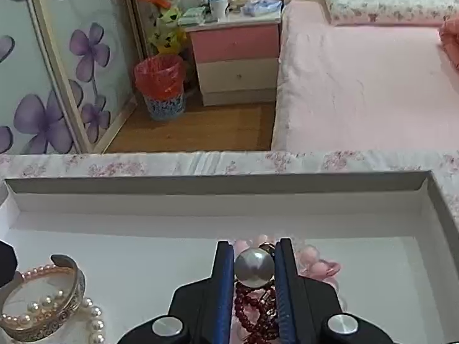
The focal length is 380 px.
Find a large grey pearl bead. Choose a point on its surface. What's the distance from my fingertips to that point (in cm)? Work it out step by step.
Where the fingertips would meet: pixel (257, 261), depth ~ 12.9 cm
Large grey pearl bead: pixel (253, 268), depth ~ 12.2 cm
Ahead = object depth - fingertip depth = 12.2 - 12.9 = -0.7 cm
Right of the fingertips ~ -0.1 cm
Down from the fingertips ~ 0.0 cm
Straight-line distance = sqrt(ahead**2 + right**2 + down**2) = sqrt((-0.7)**2 + (-0.1)**2 + 0.0**2) = 0.7 cm
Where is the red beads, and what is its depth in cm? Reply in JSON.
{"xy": [257, 342], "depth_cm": 16.5}
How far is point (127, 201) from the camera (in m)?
0.261
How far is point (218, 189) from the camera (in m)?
0.251
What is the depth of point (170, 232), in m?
0.250
